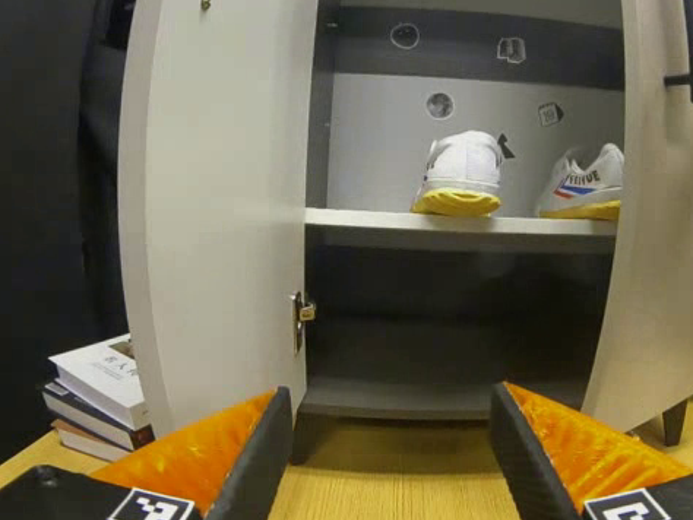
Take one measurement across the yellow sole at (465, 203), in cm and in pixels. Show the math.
Real size ≈ 7.1 cm
Edges: (414, 203), (499, 203)
Apparent size = 499 - 414 = 85 px
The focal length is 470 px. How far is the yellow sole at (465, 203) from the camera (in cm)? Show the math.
Depth = focal length · real size / apparent size = 470 · 7.1 / 85 = 39.3 cm
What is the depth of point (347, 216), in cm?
39.5
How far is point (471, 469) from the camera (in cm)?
42.6
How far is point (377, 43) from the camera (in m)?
0.651
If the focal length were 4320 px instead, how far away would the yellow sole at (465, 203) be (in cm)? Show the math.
Depth = focal length · real size / apparent size = 4320 · 7.1 / 85 = 360.8 cm
